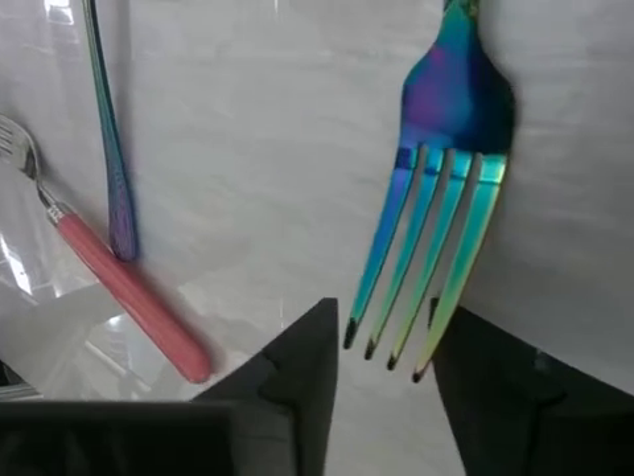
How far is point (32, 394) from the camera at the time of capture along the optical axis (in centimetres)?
36.2

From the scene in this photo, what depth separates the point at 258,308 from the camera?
15.1cm

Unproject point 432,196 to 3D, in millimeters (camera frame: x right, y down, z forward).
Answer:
(24, -9, 87)

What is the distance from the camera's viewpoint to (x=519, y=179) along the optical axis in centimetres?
8.4

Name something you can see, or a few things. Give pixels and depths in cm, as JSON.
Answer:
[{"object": "iridescent fork", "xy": [444, 198], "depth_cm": 8.6}]

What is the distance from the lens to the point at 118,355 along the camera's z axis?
0.236 m

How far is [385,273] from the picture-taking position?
0.332ft

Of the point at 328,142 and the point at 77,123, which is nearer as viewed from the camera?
the point at 328,142

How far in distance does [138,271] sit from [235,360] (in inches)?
2.47

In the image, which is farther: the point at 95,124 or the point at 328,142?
the point at 95,124

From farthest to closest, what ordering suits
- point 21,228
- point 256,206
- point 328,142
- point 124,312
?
point 21,228
point 124,312
point 256,206
point 328,142

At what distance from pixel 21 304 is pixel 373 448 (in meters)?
0.287

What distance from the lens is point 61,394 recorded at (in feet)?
1.072

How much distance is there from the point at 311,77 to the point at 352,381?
0.090 metres

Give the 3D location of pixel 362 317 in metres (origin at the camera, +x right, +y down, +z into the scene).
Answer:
(0.012, 0.021, 0.112)

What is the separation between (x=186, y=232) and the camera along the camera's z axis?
0.528 feet

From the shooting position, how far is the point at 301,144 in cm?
11.5

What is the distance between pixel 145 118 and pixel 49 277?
159 mm
